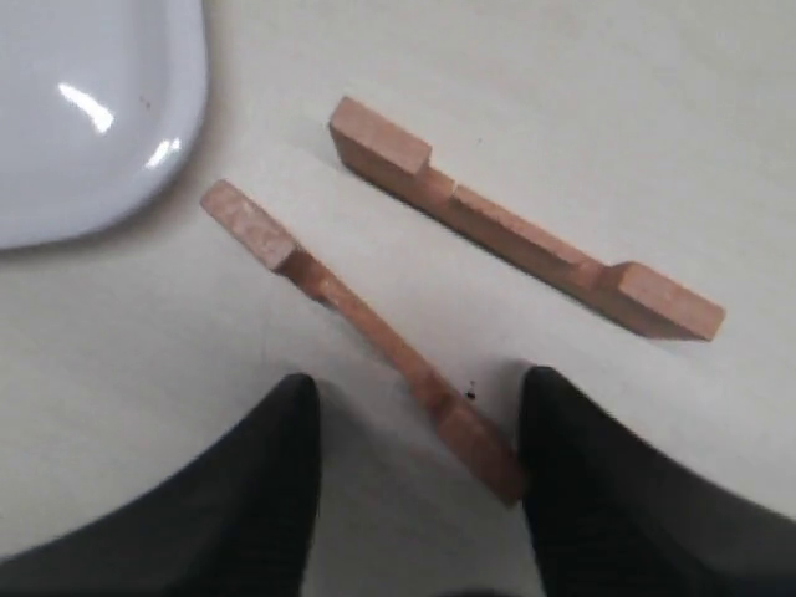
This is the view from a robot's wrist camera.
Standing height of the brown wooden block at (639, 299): 1.1 inches
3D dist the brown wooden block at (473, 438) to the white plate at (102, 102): 4.1 inches
